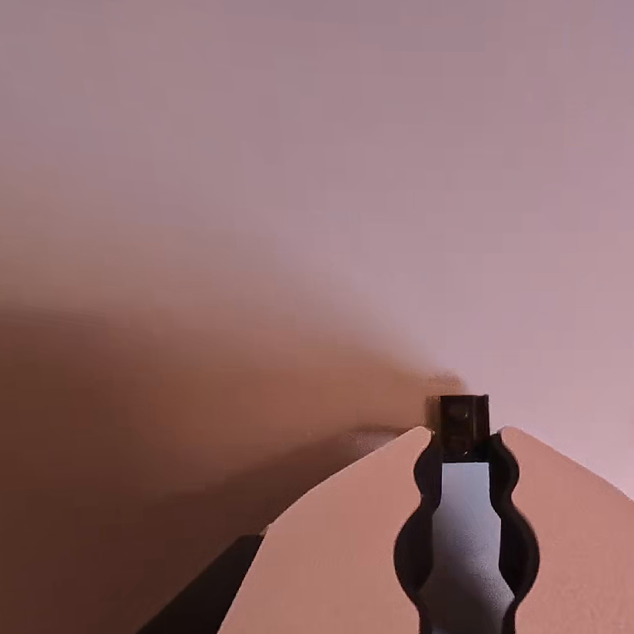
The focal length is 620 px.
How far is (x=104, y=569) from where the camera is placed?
151mm

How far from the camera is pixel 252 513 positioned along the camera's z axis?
0.149 metres

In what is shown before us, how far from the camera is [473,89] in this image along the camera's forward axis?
171 millimetres

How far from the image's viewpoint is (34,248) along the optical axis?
0.177m

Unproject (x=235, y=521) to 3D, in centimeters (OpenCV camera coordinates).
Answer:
(-1.9, 5.0, 14.9)

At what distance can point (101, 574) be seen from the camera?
0.151 m

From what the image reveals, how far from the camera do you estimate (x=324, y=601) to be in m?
0.079

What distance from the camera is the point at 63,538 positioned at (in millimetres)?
155

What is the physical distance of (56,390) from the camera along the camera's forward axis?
0.166 meters

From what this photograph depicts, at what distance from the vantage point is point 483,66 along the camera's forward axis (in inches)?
6.77
